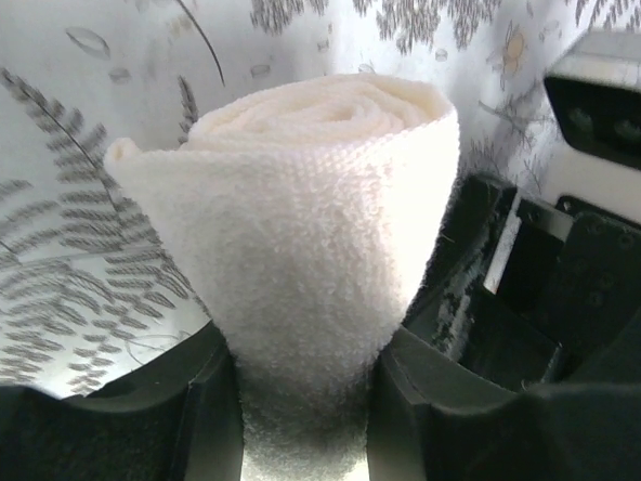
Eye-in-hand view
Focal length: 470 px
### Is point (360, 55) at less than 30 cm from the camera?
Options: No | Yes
Yes

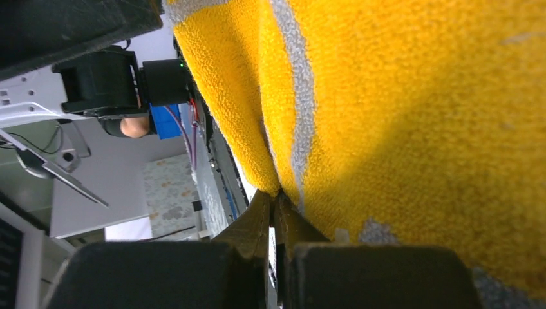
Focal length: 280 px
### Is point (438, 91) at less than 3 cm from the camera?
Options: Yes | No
No

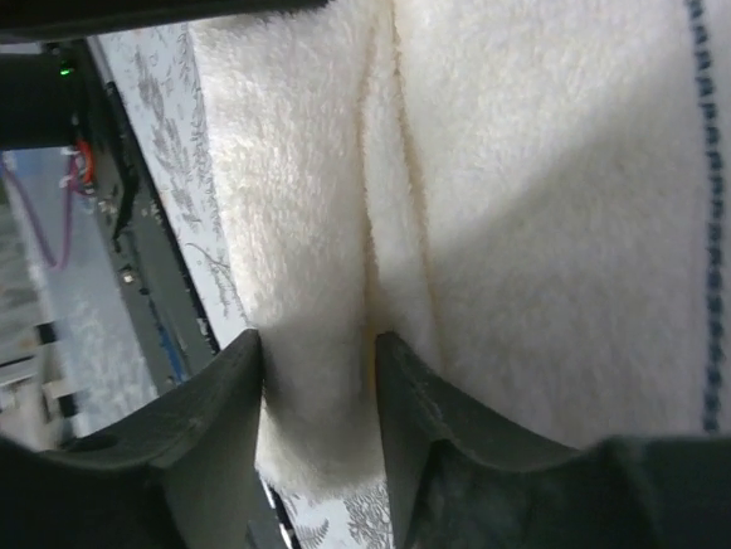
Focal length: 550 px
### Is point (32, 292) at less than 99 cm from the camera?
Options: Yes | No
No

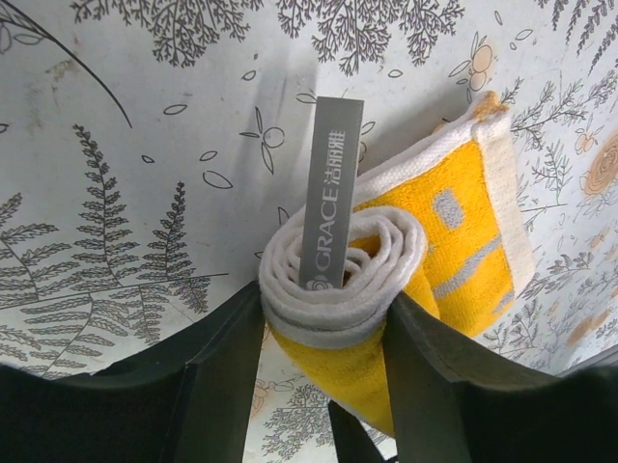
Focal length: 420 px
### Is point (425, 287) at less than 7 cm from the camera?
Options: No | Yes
No

